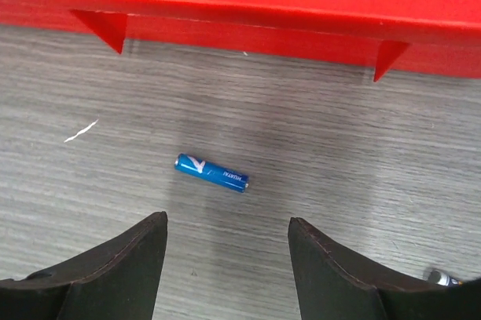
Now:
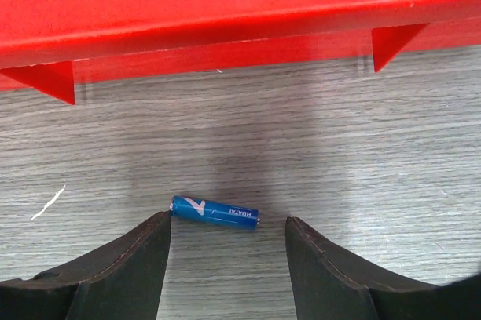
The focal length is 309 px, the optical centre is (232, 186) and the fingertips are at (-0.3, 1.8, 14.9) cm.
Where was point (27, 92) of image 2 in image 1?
[86, 37]
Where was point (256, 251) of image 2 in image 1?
[238, 210]
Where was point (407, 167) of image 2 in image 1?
[384, 171]
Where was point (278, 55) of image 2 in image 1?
[297, 50]
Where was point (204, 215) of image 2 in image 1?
[202, 173]
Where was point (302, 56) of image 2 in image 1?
[318, 55]
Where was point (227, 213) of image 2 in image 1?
[221, 175]
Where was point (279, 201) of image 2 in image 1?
[267, 174]
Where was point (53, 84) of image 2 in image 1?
[109, 34]
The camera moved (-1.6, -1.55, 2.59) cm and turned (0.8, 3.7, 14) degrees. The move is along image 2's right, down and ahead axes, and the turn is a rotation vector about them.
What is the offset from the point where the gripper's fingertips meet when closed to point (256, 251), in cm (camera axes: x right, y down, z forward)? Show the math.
Match in image 1: (238, 210)
Lens distortion: small
Corrected for the turn = (238, 210) rotated by (-0.8, -3.7, -14) degrees = (224, 215)
Shift in y = 215 − 251 = -36 px
Pixels from centre = 215 − 186 = 29 px
Depth = (focal length × move down − pixels from centre × move ahead) ÷ shift = (309 × (-1.55) − 29 × 2.59) ÷ (-36) = (-478.95 − 75.11) ÷ (-36) = -554.06 ÷ (-36) = 15.4 cm
Right of the camera = (x − centre x) × depth ÷ focal length = (256 − 232) × 15.4 ÷ 309 = 1.2 cm
Down from the camera = (y − centre y) × depth ÷ focal length = (251 − 186) × 15.4 ÷ 309 = 3.2 cm
Offset = (right, down, depth) − fingertips = (1.2, 3.2, 15.4) − (-0.3, 1.8, 14.9) = (1.5, 1.4, 0.5) cm
If I closed now, would that point be between the fingertips? maybe
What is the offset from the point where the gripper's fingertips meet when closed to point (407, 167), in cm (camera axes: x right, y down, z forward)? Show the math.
Match in image 1: (384, 171)
Lens distortion: small
Corrected for the turn = (384, 171) rotated by (-0.8, -3.7, -14) degrees = (353, 143)
Shift in x = 353 − 407 = -54 px
Pixels from centre = 353 − 232 = 121 px
Depth = (focal length × move right − pixels from centre × move ahead) ÷ shift = (309 × (-1.6) − 121 × 2.59) ÷ (-54) = (-494.4 − 313.39) ÷ (-54) = -807.79 ÷ (-54) = 15.0 cm
Right of the camera = (x − centre x) × depth ÷ focal length = (407 − 232) × 15.0 ÷ 309 = 8.5 cm
Down from the camera = (y − centre y) × depth ÷ focal length = (167 − 186) × 15.0 ÷ 309 = -0.9 cm
Offset = (right, down, depth) − fingertips = (8.5, -0.9, 15.0) − (-0.3, 1.8, 14.9) = (8.8, -2.7, 0.1) cm
If I closed now, would that point be between the fingertips? no
